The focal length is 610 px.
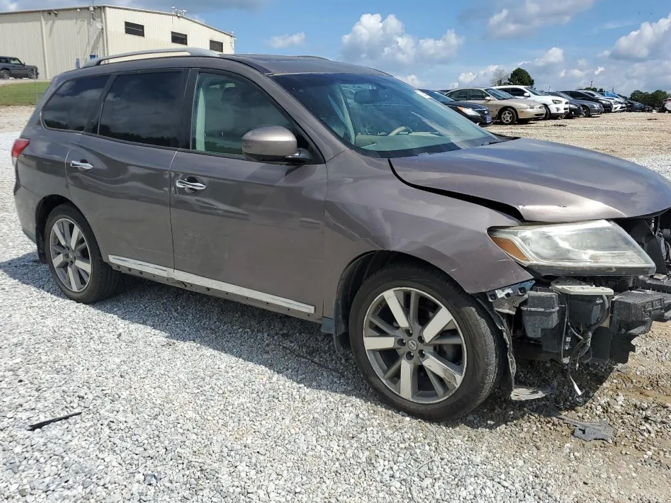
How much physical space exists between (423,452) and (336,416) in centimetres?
55

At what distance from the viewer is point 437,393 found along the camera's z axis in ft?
10.6

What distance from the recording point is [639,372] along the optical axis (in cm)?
373

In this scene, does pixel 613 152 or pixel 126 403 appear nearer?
pixel 126 403

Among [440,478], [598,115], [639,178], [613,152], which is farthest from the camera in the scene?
[598,115]

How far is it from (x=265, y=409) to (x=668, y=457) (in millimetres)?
2064

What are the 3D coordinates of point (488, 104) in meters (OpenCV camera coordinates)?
(6.25, -6.02, 24.81)

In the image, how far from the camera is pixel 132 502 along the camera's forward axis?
8.83 feet

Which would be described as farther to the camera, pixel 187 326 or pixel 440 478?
pixel 187 326

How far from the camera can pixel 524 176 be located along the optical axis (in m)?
3.04

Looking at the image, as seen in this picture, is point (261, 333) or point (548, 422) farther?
point (261, 333)

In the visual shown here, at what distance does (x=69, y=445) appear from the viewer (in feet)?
10.2

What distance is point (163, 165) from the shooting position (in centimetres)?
413

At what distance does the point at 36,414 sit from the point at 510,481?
2530mm

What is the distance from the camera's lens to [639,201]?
10.2 feet

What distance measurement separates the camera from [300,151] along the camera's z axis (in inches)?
137

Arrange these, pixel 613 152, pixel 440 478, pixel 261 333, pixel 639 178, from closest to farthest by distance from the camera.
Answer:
1. pixel 440 478
2. pixel 639 178
3. pixel 261 333
4. pixel 613 152

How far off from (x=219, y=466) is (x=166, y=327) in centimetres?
187

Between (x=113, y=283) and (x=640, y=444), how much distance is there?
3.93 meters

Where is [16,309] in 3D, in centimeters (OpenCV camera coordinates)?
(-259, 47, 500)

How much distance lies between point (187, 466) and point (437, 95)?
14203mm

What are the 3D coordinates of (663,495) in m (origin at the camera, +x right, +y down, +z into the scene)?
(1.43, 1.07, 2.65)

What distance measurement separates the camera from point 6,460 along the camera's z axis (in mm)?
3012
